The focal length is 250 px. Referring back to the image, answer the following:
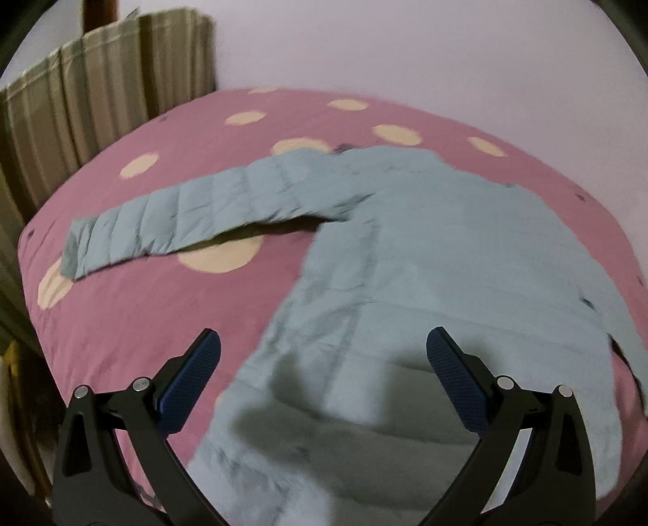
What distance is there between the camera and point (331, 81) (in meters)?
0.682

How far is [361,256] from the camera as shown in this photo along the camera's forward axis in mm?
224

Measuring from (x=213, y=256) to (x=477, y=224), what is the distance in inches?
12.38

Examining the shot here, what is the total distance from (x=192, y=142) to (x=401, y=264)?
19.70 inches

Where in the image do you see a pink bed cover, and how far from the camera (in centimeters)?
(169, 324), 19.3 centimeters

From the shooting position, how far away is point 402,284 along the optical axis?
205mm

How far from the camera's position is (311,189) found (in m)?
0.286

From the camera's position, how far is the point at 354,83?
66.0cm

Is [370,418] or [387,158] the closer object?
[370,418]

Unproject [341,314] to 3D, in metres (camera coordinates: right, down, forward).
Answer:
(0.014, 0.037, 0.187)

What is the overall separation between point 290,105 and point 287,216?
51.8 centimetres

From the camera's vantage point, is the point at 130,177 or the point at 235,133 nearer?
the point at 130,177

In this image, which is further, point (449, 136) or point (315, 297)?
point (449, 136)

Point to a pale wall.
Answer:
[405, 49]

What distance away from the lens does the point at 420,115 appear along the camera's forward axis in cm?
57.4

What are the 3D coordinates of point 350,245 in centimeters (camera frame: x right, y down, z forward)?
(2.6, -1.8, 23.2)

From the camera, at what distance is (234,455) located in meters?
0.118

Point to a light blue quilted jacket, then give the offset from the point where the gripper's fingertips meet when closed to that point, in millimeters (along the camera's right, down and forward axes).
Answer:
(425, 251), offset (101, -48, 103)

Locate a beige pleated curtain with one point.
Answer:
(101, 92)

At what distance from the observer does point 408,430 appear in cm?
13.2
